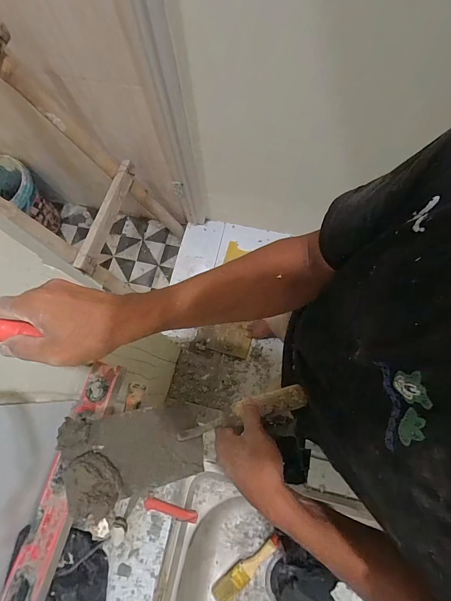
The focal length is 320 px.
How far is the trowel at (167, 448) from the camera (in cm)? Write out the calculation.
Endpoints: (57, 441), (305, 404)
Real span ~ 33.3 cm
Apparent span = sqrt((305 - 57)**2 + (441 - 404)**2) = 251 px
Depth = focal length * real span / apparent span = 320 * 33.3 / 251 = 42.5 cm
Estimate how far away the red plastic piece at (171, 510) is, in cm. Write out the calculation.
Endpoints: (144, 501), (197, 519)
Real span ~ 9.9 cm
Apparent span = sqrt((197 - 144)**2 + (519 - 501)**2) = 56 px
Depth = focal length * real span / apparent span = 320 * 9.9 / 56 = 56.6 cm
